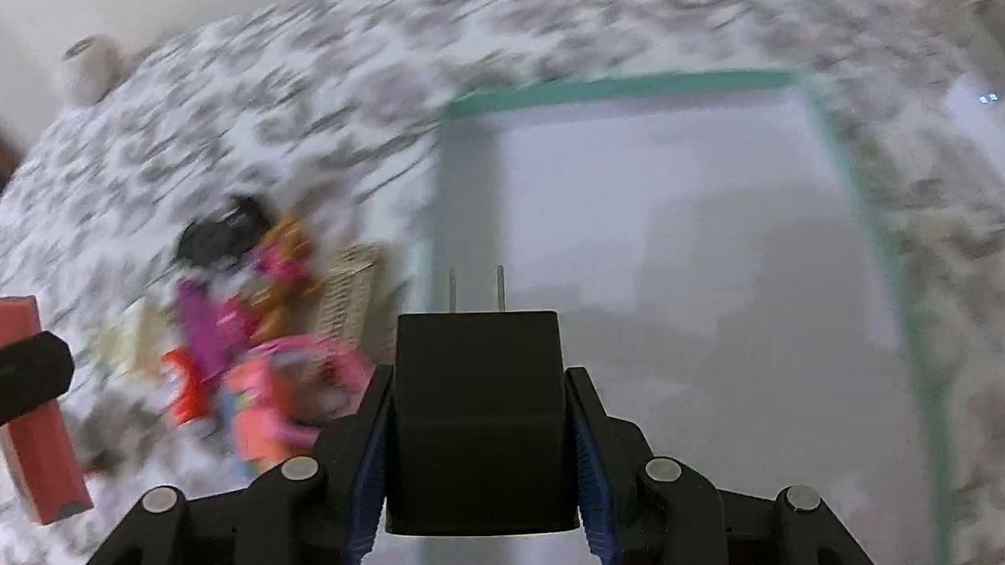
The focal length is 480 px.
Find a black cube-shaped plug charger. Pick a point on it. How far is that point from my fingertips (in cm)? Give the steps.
Where the fingertips would meet: pixel (479, 384), depth ≈ 12.9 cm
Black cube-shaped plug charger: pixel (481, 444), depth ≈ 8.4 cm
Forward = object depth − fingertip depth = 8.4 − 12.9 = -4.5 cm
Right of the fingertips ≈ 0.0 cm
Down from the fingertips ≈ -0.1 cm
Total distance = √(forward² + right² + down²) = √((-4.5)² + 0.0² + (-0.1)²) = 4.5 cm
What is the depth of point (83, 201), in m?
0.390
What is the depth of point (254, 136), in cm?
35.7
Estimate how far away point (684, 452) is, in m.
0.181
